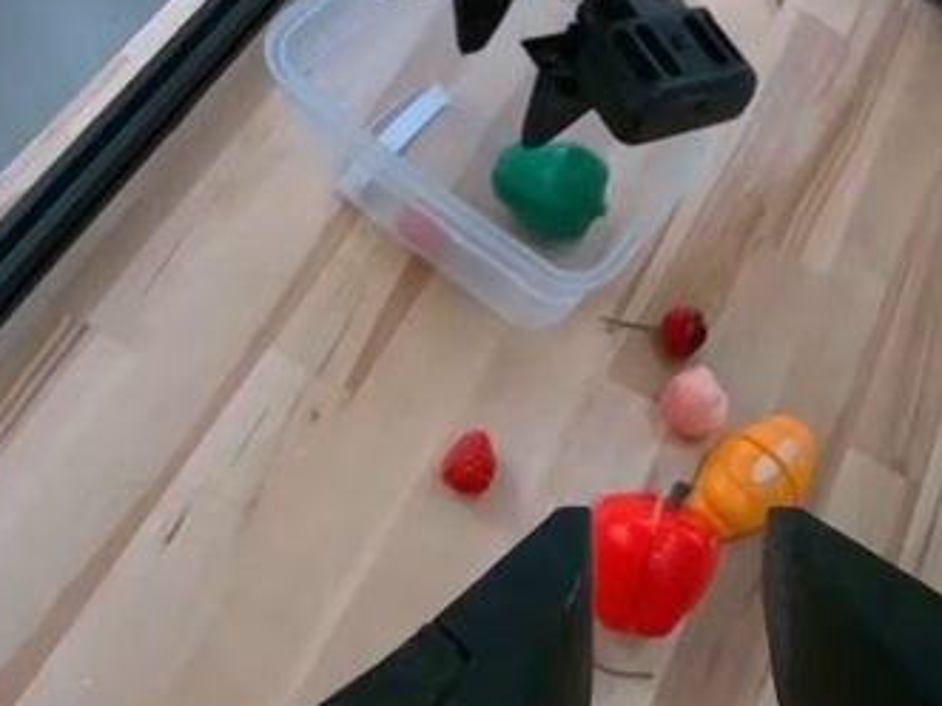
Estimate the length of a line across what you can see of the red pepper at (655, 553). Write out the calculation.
Real size ~ 5.8 cm
Endpoints: (655, 493), (655, 636)
Apparent size = 636 - 493 = 143 px
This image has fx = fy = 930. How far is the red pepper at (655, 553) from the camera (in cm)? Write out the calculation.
Distance from the camera = focal length * real size / apparent size = 930 * 5.8 / 143 = 37.7 cm
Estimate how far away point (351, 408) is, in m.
0.405
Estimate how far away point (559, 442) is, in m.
0.425
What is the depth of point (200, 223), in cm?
41.8
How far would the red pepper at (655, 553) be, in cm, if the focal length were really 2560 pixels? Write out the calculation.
Distance from the camera = focal length * real size / apparent size = 2560 * 5.8 / 143 = 103.8 cm
